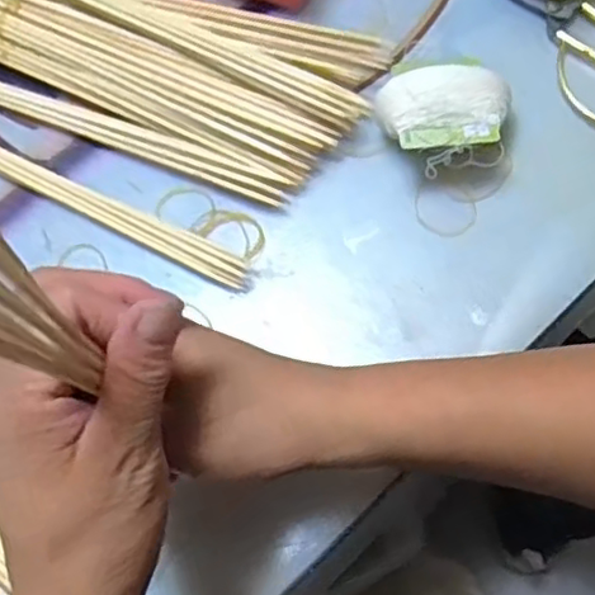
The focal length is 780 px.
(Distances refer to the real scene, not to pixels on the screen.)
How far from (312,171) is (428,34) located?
4.66 inches

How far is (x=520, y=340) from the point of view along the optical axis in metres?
0.425

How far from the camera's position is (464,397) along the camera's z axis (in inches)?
11.67

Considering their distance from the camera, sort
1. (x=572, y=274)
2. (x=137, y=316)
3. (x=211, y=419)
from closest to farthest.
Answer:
1. (x=137, y=316)
2. (x=211, y=419)
3. (x=572, y=274)

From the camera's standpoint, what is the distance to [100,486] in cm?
26.6

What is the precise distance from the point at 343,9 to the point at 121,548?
376mm

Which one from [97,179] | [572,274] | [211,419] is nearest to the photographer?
[211,419]

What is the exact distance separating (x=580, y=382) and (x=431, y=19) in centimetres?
29.1

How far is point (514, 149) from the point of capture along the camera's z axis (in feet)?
1.504

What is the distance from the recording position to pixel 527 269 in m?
0.439

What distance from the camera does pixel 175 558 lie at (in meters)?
0.414

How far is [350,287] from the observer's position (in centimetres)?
44.7

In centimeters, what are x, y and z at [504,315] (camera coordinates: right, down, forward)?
(11.8, 1.0, 43.2)

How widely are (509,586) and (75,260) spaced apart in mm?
564

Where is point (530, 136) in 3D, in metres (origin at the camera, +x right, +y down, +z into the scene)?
(0.140, -0.096, 0.459)

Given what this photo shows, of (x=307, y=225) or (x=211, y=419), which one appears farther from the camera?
(x=307, y=225)

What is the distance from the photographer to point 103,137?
48.8 centimetres

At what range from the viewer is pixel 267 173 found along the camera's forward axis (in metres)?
0.468

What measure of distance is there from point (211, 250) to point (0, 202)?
0.428 ft

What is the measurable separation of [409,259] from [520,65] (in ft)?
0.474

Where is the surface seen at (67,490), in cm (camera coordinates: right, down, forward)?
(-7.5, 6.5, 26.4)

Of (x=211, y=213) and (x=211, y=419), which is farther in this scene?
(x=211, y=213)
